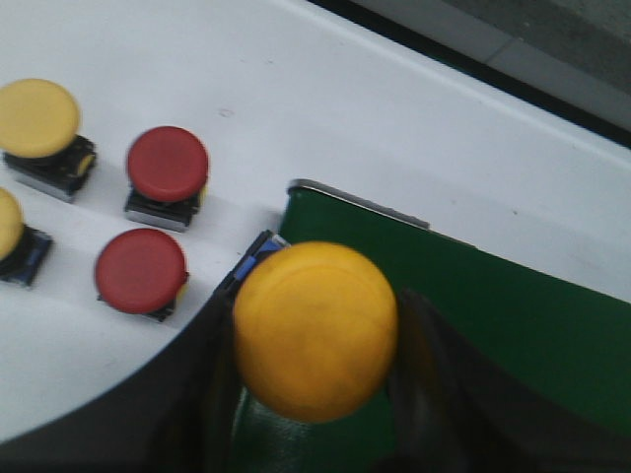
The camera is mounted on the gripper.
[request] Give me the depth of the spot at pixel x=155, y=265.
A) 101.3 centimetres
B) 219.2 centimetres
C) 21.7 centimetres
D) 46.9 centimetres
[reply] C
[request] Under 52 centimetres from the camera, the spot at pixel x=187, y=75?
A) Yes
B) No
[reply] A
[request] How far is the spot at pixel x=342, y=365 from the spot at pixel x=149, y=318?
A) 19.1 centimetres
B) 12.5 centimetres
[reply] A
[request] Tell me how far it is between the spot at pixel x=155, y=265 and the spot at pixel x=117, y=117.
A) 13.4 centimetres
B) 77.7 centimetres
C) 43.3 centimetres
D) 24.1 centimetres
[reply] A
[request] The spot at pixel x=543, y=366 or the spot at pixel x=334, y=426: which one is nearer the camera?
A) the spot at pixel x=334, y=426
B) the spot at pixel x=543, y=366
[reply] A
